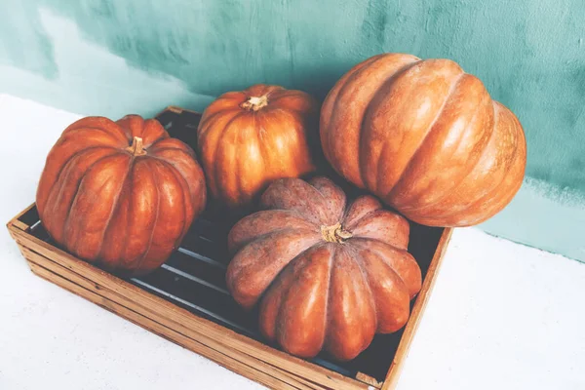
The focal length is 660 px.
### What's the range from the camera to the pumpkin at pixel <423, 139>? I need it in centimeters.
Its depth is about 89.2 centimeters.

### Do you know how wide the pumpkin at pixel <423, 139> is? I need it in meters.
I'd estimate 0.290 meters.

